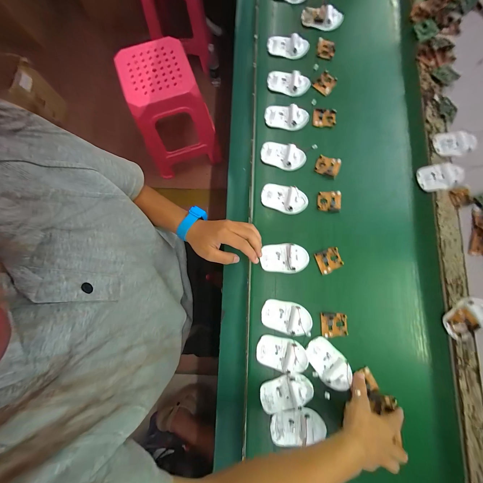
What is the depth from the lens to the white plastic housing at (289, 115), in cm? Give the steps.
Edge pixels: (263, 117), (309, 117)
Physical size parallel to the image plane ≈ 10.8 cm
Size in pixels = 309 − 263 = 46 px
Focal length ≈ 210 px
Depth = focal length × physical size / size in pixels = 210 × 10.8 / 46 = 49.3 cm
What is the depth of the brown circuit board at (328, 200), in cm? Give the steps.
Edge pixels: (316, 201), (341, 201)
Physical size parallel to the image plane ≈ 5.5 cm
Size in pixels = 341 − 316 = 25 px
Depth = focal length × physical size / size in pixels = 210 × 5.5 / 25 = 46.2 cm
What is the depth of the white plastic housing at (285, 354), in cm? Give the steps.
Edge pixels: (255, 351), (308, 361)
Physical size parallel to the image plane ≈ 10.2 cm
Size in pixels = √((308 − 255)² + (361 − 351)²) = 54 px
Depth = focal length × physical size / size in pixels = 210 × 10.2 / 54 = 39.7 cm
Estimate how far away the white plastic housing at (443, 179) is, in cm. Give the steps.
Edge pixels: (416, 181), (465, 173)
Physical size parallel to the image plane ≈ 10.8 cm
Size in pixels = √((465 − 416)² + (181 − 173)²) = 50 px
Depth = focal length × physical size / size in pixels = 210 × 10.8 / 50 = 45.4 cm
